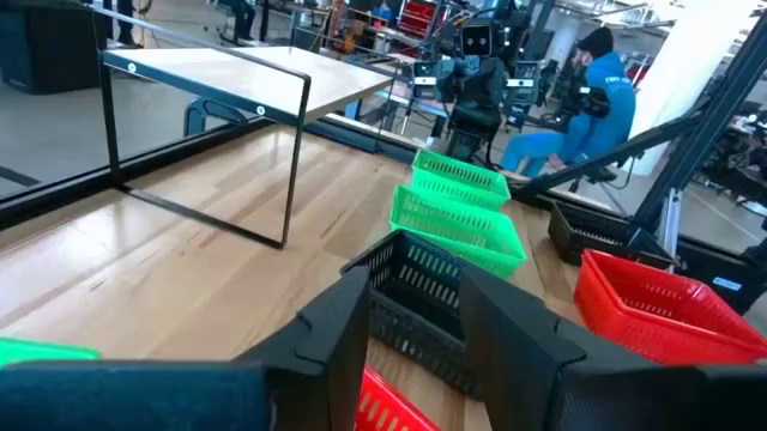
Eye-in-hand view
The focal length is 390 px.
Does moving the red basket at x=664, y=333 to the image centre require decreasing its x-coordinate? yes
Should a centred tool travel away from or towards the left side of the frame to grab the red basket at x=664, y=333? away from
